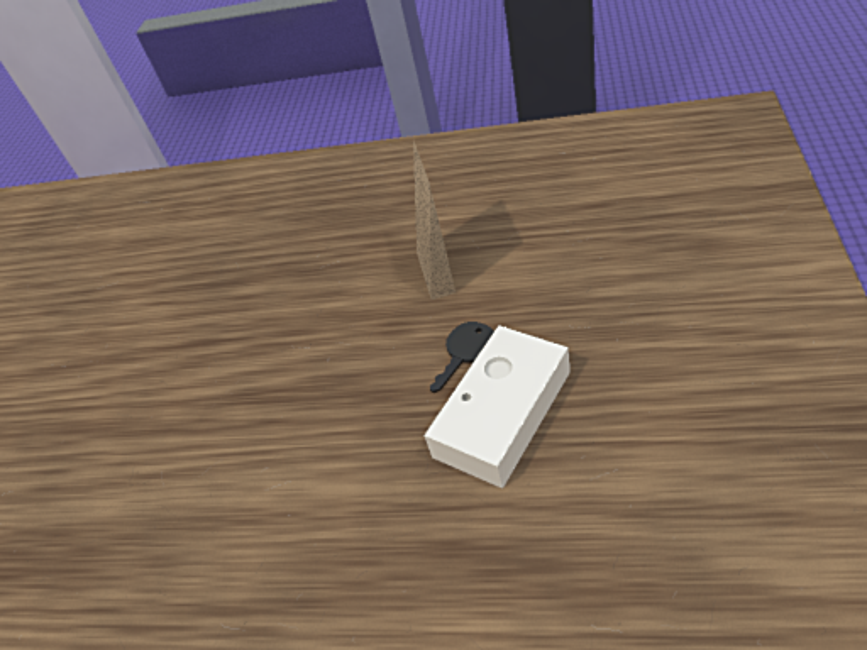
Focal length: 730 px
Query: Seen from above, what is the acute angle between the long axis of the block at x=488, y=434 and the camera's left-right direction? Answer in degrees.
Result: 58
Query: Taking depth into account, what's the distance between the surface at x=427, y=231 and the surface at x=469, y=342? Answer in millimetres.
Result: 69
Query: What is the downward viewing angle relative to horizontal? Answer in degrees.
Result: 47
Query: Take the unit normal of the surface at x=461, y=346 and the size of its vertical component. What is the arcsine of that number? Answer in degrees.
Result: 89
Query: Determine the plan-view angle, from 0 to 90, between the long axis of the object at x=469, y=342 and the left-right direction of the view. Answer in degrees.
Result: 54
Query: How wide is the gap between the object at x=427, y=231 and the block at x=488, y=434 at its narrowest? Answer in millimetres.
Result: 57
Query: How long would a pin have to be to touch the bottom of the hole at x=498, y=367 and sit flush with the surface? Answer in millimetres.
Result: 4
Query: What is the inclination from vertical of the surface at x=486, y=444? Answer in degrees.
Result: 90
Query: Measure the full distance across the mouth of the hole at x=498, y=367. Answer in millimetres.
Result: 15
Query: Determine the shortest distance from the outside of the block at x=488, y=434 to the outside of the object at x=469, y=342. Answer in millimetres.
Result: 5
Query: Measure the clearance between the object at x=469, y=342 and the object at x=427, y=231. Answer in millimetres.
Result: 29
